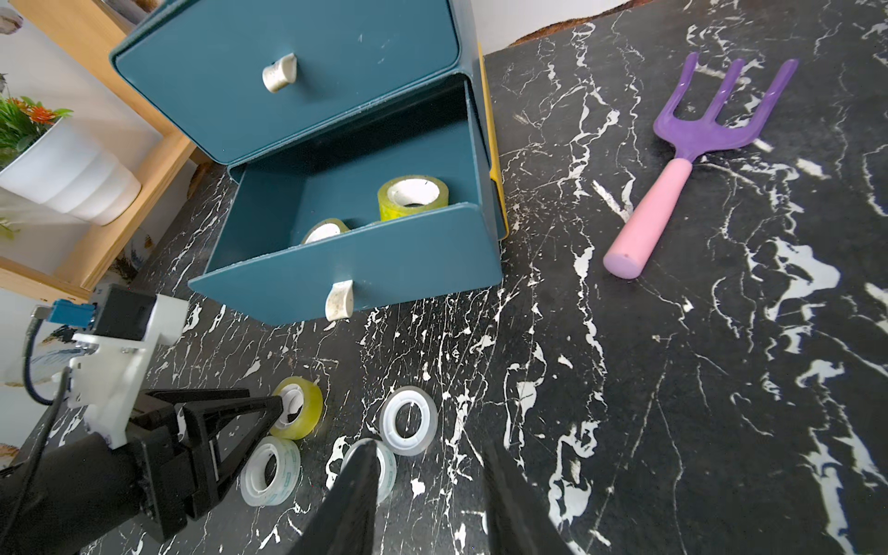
Which vertical way does the arm shift, in its camera's picture, to aim straight at the bottom drawer at (384, 259)? up
What's the lateral misalignment of the bottom drawer at (384, 259) relative to the jaws? In mm, please. left: 25
What is the projected distance from the fingertips to the purple rake at (705, 136) along the approach direction? In mm, please. Digits only. 216
How much does the wrist need to advance for the fingertips to be even with the bottom drawer at (384, 259)? In mm, please. Digits only. 85
I need to line up with the purple rake at (705, 136). How far sideways? In mm, please. right: 223
